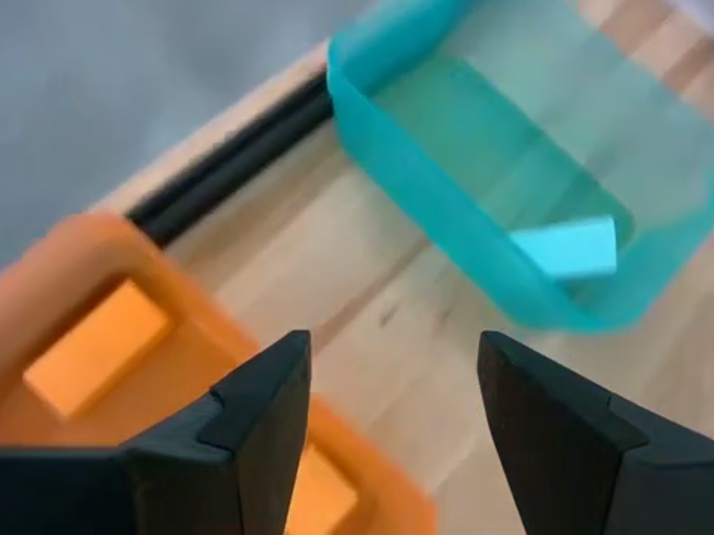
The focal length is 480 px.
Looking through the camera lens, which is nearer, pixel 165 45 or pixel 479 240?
pixel 479 240

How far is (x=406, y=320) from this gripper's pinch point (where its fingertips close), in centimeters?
14.6

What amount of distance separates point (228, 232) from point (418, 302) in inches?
4.28

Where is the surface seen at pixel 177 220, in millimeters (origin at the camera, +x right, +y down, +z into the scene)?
(-92, -24, 247)

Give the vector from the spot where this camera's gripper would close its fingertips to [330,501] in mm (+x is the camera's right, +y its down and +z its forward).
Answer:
(-21, 76, 87)

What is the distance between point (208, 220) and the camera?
26.0 cm

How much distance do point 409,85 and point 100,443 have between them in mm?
257

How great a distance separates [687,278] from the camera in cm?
27.9

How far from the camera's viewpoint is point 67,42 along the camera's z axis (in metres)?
1.245

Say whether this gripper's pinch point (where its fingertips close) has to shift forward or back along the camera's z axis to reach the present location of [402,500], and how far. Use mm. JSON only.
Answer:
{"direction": "forward", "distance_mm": 116}

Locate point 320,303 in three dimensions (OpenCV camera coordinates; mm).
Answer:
(-19, 19, 253)

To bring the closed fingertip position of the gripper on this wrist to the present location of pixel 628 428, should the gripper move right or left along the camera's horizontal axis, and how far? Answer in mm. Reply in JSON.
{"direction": "right", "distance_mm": 26}

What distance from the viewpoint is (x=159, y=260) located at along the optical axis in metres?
0.190

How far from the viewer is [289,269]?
257mm

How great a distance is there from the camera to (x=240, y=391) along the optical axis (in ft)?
0.245

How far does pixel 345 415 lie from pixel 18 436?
0.151 meters

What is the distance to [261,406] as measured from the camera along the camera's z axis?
0.231ft

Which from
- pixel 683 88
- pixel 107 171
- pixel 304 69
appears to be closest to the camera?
pixel 304 69

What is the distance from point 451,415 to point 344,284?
86 mm

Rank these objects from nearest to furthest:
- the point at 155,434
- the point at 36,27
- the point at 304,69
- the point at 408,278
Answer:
the point at 155,434 < the point at 408,278 < the point at 304,69 < the point at 36,27

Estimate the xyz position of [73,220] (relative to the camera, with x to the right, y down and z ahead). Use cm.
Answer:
(-11.2, -1.9, 19.0)

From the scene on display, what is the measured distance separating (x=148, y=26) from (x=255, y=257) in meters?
1.310

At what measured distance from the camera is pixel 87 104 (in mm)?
1193

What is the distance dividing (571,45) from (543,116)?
0.158 feet

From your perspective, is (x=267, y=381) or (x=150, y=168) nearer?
(x=267, y=381)

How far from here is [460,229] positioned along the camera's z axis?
0.232 m

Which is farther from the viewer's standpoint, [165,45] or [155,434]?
[165,45]
